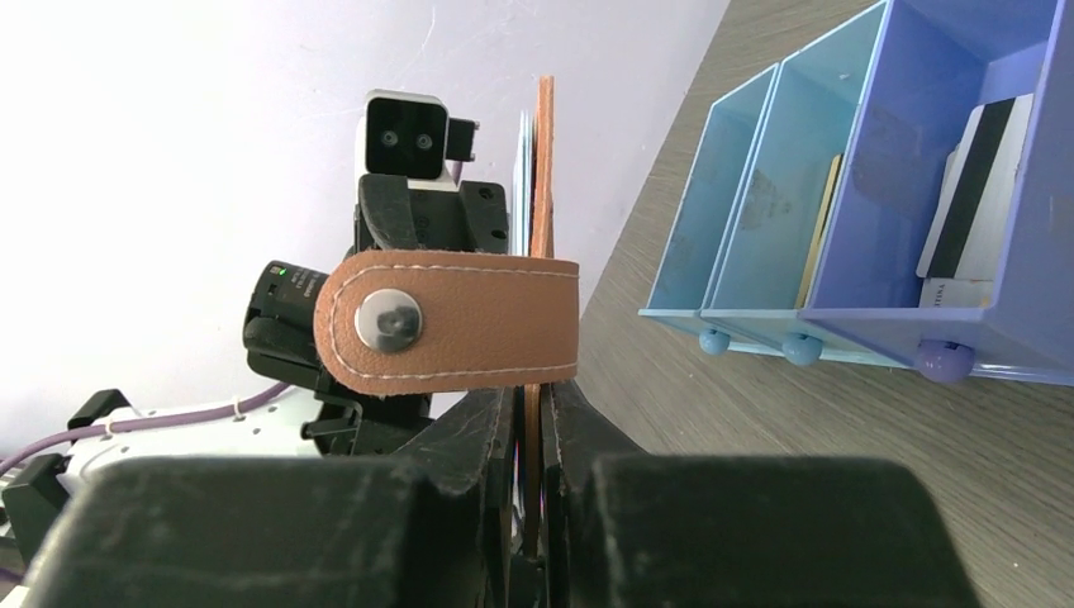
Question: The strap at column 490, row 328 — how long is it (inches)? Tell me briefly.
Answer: That's around 1.6 inches.

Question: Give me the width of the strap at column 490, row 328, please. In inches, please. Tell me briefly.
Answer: Looks like 0.8 inches.

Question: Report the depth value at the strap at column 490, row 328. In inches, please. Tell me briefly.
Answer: It's roughly 3.3 inches from the lens.

